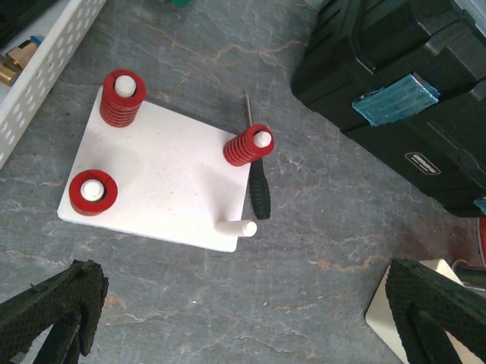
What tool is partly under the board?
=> Screwdriver
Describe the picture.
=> A white board with four pegs, three of them holding red rings, lies on a grey marbled surface near a screwdriver and a black case, with black gripper fingers at the bottom edge.
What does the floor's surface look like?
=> grey with marbled veins
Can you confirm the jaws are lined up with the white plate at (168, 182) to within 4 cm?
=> No
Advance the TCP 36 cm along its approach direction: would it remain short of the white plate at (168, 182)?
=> No
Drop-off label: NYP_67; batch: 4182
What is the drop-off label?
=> The drop-off label is NYP_67.
